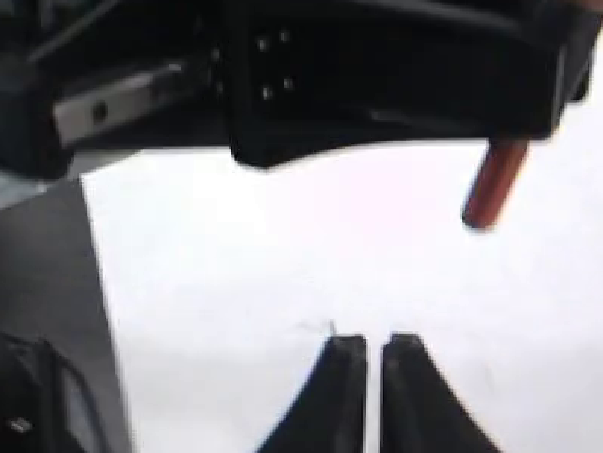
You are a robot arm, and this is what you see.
Check: the spot at pixel (555,151) nearer than 9 inches to camera?
A) Yes B) No
=> B
Tell me which of the spot at pixel (582,181) and the spot at pixel (43,254) sits nearer to the lens.
A) the spot at pixel (582,181) B) the spot at pixel (43,254)
=> A
What's the straight distance from the spot at pixel (249,228) over to the spot at pixel (582,181)?
A) 17.6 inches B) 9.0 inches
=> B
Where along the depth axis is the spot at pixel (249,228), counting from the camera?
A) 10.8 inches B) 5.6 inches C) 39.7 inches D) 20.7 inches
=> D
From the camera's point of view, is the spot at pixel (383,155) more than 9.2 inches away?
A) Yes B) No
=> A
